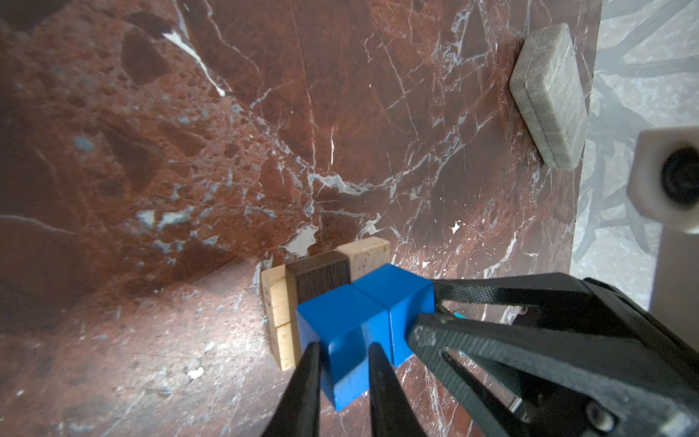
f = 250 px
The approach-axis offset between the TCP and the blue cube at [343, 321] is 9 mm.
